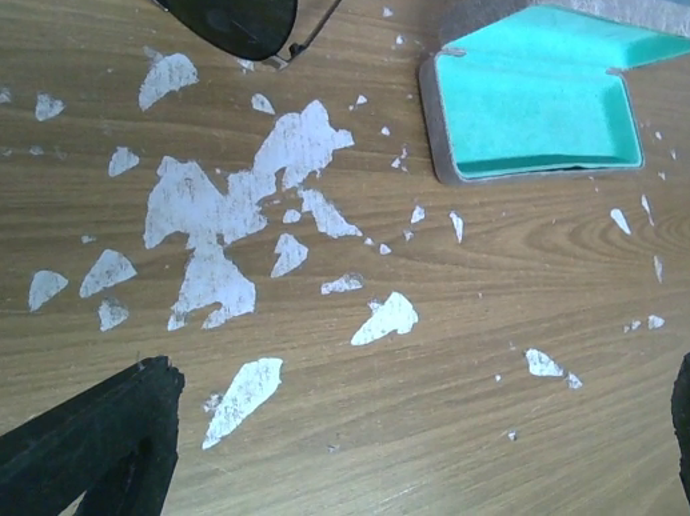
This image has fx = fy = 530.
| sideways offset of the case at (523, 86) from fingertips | 0.058 meters right |
